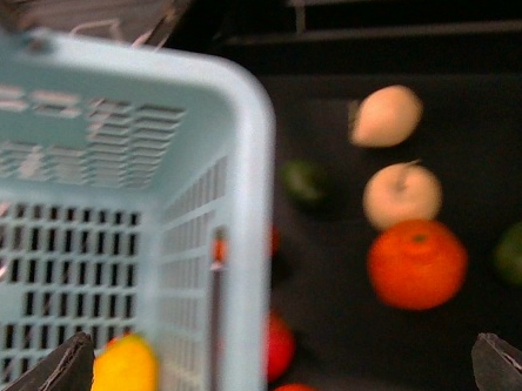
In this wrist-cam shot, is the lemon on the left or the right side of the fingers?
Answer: left
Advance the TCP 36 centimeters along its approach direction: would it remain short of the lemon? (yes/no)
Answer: no
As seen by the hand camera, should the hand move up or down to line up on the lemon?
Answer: down
